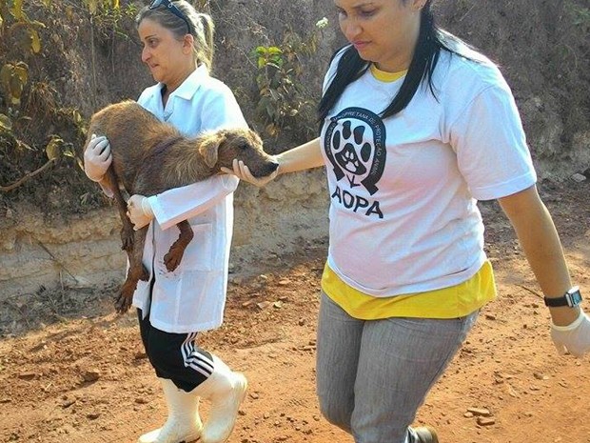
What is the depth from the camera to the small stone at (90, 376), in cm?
441.8
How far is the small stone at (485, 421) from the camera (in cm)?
393.9
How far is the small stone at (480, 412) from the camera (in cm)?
402.7
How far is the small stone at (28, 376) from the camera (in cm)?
448.4
